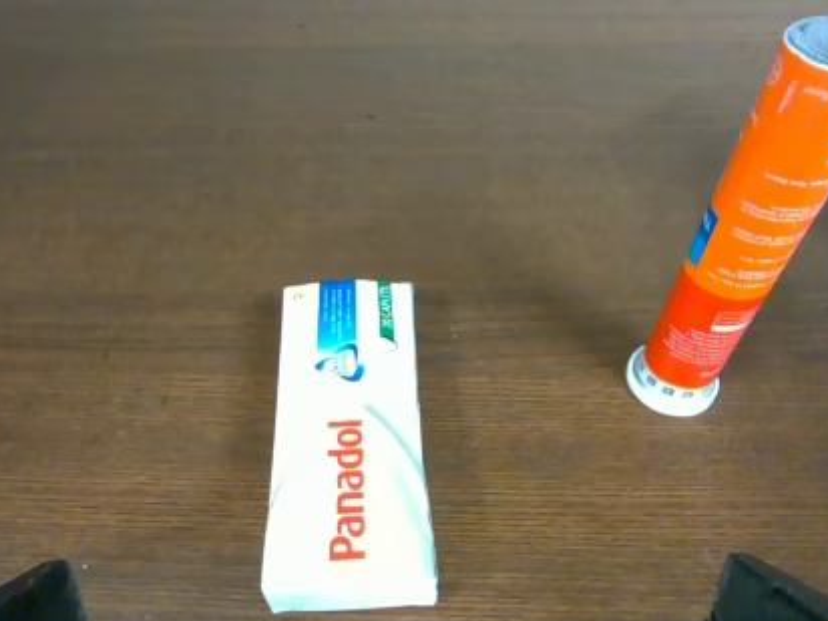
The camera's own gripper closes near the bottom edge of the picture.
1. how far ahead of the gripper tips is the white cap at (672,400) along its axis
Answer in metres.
about 0.147 metres
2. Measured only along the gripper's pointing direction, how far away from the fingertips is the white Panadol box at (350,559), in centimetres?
about 7.5 centimetres
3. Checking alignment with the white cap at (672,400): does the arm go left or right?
right
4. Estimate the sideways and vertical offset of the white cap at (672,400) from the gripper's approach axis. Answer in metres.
0.103 metres right and 0.051 metres down
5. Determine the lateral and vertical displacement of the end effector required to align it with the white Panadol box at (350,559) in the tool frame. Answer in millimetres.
15 millimetres left and 63 millimetres down
